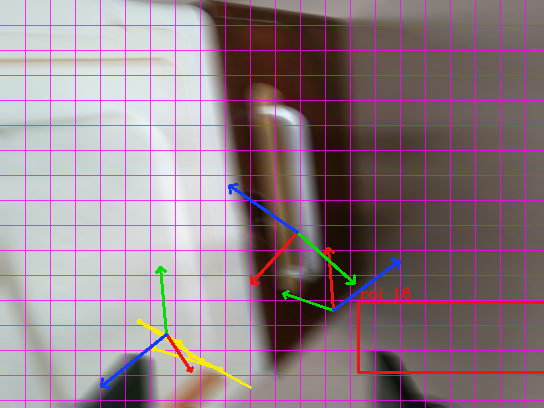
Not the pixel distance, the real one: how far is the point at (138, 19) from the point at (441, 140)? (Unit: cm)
Around 31.4 cm
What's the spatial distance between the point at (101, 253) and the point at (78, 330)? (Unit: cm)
Around 5.1 cm
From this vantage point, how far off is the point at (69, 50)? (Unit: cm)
Around 22.5 cm
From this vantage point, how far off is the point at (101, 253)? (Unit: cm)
Around 24.9 cm
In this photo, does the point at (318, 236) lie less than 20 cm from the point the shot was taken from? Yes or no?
No
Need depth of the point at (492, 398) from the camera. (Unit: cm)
Around 46.1 cm
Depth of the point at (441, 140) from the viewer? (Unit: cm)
Around 40.6 cm
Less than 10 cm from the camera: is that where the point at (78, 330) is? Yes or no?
No
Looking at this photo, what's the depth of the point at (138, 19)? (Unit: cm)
Around 25.4 cm
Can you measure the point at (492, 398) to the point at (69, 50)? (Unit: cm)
Around 57.1 cm
